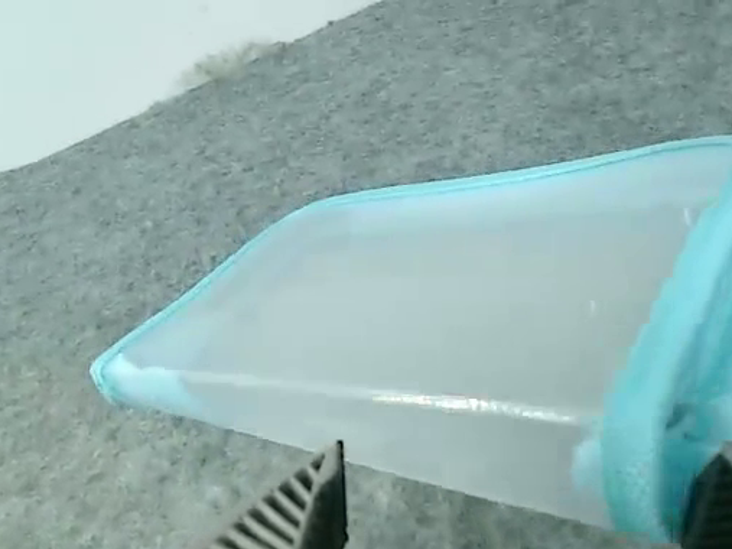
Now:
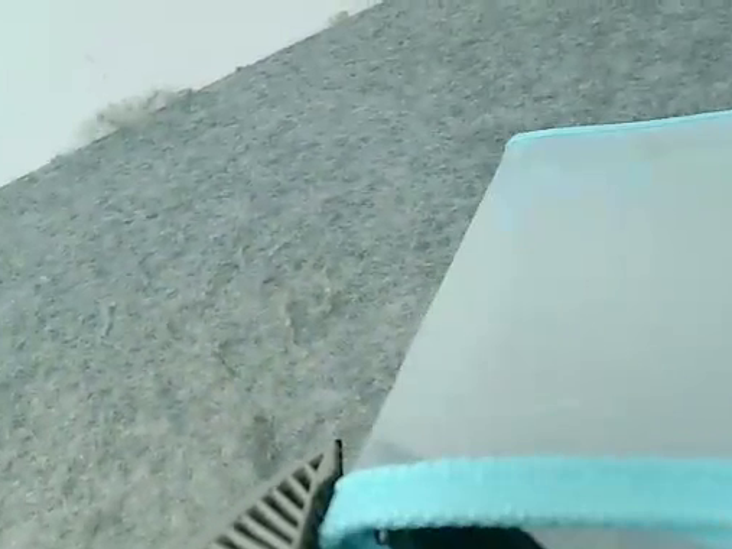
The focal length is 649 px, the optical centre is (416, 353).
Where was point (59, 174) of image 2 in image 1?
[158, 121]
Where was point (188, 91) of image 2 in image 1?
[281, 44]
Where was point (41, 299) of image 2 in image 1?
[146, 243]
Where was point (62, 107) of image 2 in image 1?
[162, 55]
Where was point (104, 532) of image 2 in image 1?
[211, 463]
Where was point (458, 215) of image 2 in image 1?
hidden
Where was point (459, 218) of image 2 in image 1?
hidden
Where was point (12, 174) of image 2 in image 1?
[113, 118]
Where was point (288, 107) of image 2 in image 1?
[380, 65]
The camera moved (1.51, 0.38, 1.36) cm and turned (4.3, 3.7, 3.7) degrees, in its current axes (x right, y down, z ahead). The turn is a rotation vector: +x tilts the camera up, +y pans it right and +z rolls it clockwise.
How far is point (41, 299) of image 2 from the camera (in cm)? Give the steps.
Match in image 1: (146, 243)
Lens distortion: small
With the camera's turn undone = (146, 243) rotated by (-4.3, -3.7, -3.7) degrees = (93, 309)
Shift in x = 93 - 41 = 52 px
Pixels from centre = 93 - 416 = -323 px
Depth = (focal length * move right - pixels from centre * move ahead) / shift = (649 * 1.51 - (-323) * 1.36) / 52 = (979.99 - (-439.28)) / 52 = 1419.27 / 52 = 27.3 cm
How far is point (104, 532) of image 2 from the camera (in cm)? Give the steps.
Match in image 1: (211, 463)
Lens distortion: small
With the camera's turn undone = (211, 463) rotated by (-4.3, -3.7, -3.7) degrees = (170, 532)
Shift in x = 170 - 104 = 66 px
Pixels from centre = 170 - 416 = -246 px
Depth = (focal length * move right - pixels from centre * move ahead) / shift = (649 * 1.51 - (-246) * 1.36) / 66 = (979.99 - (-334.56)) / 66 = 1314.55 / 66 = 19.9 cm
